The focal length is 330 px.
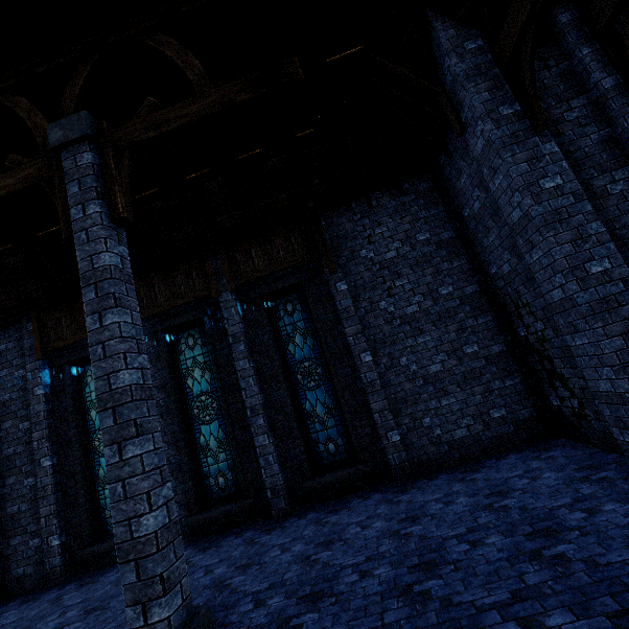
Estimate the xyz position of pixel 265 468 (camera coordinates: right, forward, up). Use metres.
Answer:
(-1.17, 8.15, -3.74)

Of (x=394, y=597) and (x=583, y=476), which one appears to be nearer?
(x=394, y=597)

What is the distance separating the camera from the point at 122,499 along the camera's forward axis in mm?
3740

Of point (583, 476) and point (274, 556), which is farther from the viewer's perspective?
point (274, 556)

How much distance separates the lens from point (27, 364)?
9728mm

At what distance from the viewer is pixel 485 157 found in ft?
19.6

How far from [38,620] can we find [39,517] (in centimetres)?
302

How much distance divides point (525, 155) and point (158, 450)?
6.94 meters

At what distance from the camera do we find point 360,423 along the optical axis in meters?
8.27

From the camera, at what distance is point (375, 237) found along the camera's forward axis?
8.95m

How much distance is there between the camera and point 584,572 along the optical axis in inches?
128

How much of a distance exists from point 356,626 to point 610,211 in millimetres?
6768

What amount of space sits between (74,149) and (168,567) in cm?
560

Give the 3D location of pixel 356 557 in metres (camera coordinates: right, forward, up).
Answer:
(0.63, 4.97, -3.60)

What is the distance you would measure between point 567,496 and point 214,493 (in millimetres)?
7624

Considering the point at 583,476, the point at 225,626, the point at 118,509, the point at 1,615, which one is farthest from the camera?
the point at 1,615

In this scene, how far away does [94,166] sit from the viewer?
482cm

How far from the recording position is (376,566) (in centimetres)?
454

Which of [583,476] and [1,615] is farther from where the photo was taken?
[1,615]

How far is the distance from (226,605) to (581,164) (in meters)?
8.79

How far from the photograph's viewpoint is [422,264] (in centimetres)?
861

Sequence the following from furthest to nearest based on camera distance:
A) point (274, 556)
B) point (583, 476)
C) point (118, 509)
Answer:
point (274, 556) > point (583, 476) > point (118, 509)

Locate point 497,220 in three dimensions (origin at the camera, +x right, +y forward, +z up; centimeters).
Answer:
(378, 683, 192)
